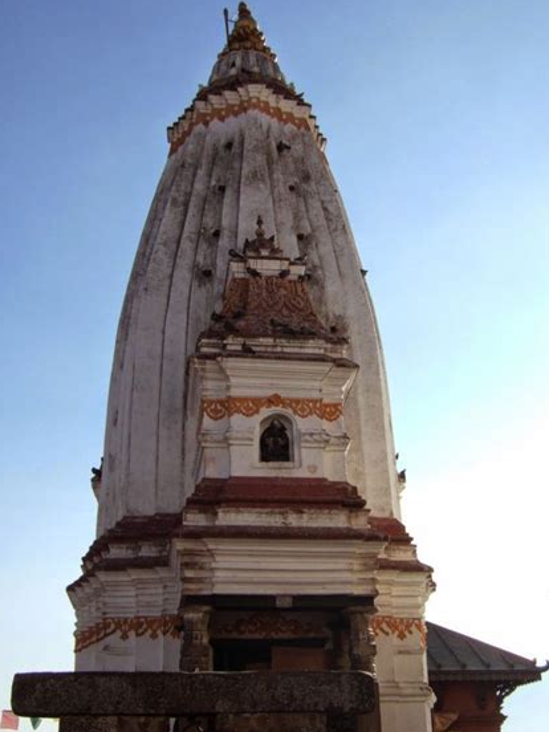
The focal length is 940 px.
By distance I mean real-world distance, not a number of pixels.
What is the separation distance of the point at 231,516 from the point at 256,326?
4.19m

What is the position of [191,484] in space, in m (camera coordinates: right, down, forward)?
(-1.83, 2.62, 20.86)

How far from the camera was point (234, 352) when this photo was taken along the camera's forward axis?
59.1 feet

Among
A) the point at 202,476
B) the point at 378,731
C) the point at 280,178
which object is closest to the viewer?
the point at 378,731

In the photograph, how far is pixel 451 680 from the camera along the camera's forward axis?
22.8 metres

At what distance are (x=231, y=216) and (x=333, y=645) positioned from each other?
1196cm

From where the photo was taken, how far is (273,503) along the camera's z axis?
1644 cm

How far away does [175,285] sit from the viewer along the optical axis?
936 inches

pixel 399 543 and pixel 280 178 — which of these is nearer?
pixel 399 543

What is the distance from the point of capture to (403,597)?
20.0 m

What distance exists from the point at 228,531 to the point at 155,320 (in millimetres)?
8920

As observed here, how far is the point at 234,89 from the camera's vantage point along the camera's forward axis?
1071 inches

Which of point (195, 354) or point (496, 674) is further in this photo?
point (496, 674)

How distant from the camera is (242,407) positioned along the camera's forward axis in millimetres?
17934

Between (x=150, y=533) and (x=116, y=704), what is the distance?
46.0 ft

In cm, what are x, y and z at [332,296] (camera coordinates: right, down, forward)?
(146, -177, 2395)

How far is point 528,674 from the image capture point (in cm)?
2295

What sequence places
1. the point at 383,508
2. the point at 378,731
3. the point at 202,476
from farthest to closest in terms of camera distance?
the point at 383,508, the point at 202,476, the point at 378,731

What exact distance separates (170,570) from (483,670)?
28.0ft

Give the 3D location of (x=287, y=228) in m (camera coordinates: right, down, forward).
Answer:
(0.33, -3.55, 24.44)

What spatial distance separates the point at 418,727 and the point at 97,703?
524 inches

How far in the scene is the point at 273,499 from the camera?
16.5m

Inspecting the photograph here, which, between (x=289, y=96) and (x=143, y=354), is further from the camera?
(x=289, y=96)
